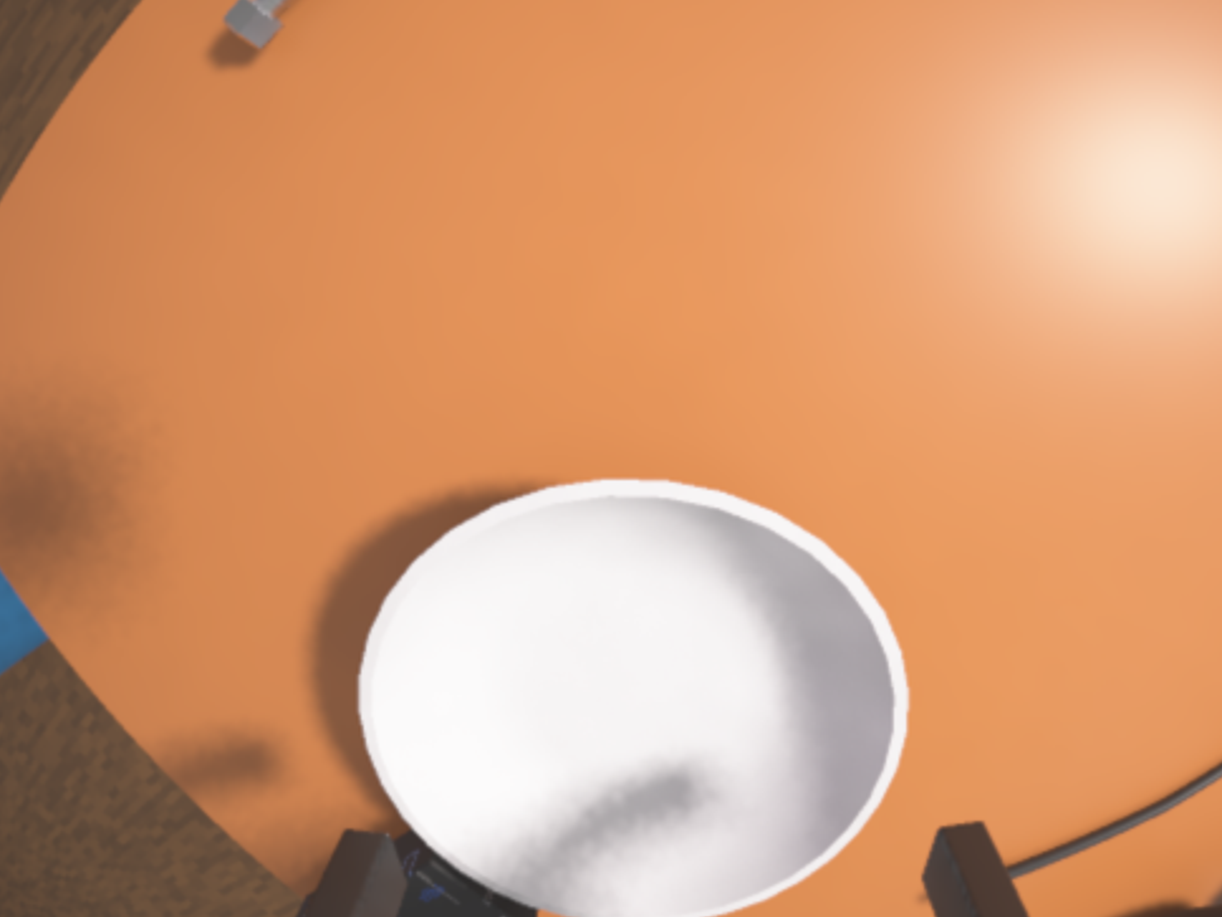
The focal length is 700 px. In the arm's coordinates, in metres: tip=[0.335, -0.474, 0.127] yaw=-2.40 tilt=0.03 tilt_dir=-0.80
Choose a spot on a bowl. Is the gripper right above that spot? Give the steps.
Bowl: pixel (632, 701)
Going straight down, the gripper lands at: (662, 721)
Error right in the image ≈ -0.007 m
Error up in the image ≈ 0.006 m
Image right, in the arm's axes = (cos(yaw), sin(yaw)) = (cos(-2.40), sin(-2.40)) = (-0.737, -0.675)
Image up, in the arm's axes = (-sin(yaw), cos(yaw)) = (0.675, -0.737)
Move = error right × image right + error up × image up = -0.007 × (-0.737, -0.675) + 0.006 × (0.675, -0.737) = (0.009, 0.000) m
New position = tip + move = (0.335, -0.474) + (0.009, 0.000) = (0.344, -0.474) m
Distance to move = √(0.009² + 0.000²) = 0.009 m
Lined up (within 0.02 m)? 0.009 < 0.02, so yes
